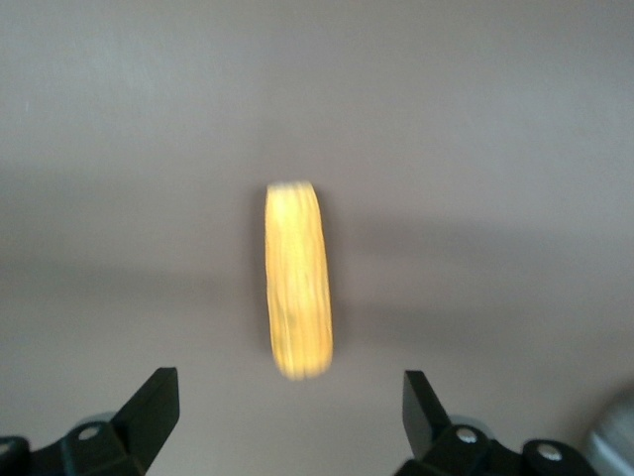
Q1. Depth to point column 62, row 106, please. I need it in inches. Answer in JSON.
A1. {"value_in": 11.6}

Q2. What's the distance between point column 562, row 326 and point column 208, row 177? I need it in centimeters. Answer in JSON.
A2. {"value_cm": 34.7}

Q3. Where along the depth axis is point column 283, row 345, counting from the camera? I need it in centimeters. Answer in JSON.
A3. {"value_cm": 30.9}

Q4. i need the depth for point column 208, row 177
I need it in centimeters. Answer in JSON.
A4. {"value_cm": 31.2}

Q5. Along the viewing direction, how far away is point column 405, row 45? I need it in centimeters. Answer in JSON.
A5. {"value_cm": 29.3}

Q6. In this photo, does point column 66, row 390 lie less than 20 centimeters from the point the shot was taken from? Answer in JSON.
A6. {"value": false}

